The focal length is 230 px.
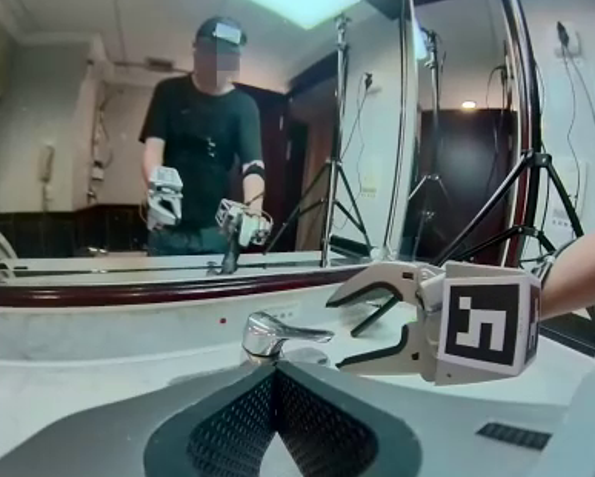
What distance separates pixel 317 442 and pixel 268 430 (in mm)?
31

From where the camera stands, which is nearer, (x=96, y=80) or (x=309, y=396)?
(x=309, y=396)

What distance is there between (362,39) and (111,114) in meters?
2.03

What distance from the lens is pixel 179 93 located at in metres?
0.79

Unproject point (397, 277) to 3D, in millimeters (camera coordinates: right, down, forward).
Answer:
(99, 38, 219)

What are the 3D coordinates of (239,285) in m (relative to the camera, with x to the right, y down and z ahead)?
(-0.096, 0.078, 0.368)

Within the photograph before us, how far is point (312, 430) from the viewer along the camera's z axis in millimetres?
73

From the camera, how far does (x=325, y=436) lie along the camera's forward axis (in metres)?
0.07

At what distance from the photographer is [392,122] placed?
933mm

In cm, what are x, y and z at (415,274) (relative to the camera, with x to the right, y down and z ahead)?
(11.0, 3.3, 20.3)

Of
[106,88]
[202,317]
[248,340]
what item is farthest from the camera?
[106,88]

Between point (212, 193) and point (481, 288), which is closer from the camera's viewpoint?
point (481, 288)

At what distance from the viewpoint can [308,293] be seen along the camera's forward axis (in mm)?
454

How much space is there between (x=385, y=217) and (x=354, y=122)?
0.49 meters

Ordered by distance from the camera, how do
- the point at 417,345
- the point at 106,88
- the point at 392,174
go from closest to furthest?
1. the point at 417,345
2. the point at 392,174
3. the point at 106,88

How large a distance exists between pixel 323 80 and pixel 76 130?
1927mm

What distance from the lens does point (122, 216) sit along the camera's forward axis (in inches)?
67.84

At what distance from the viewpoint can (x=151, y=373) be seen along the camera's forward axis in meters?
0.28

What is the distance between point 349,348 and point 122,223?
2.15 m

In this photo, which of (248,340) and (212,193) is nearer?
(248,340)

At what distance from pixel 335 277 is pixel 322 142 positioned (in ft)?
5.76

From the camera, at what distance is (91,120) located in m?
1.32

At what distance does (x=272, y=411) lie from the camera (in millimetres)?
92
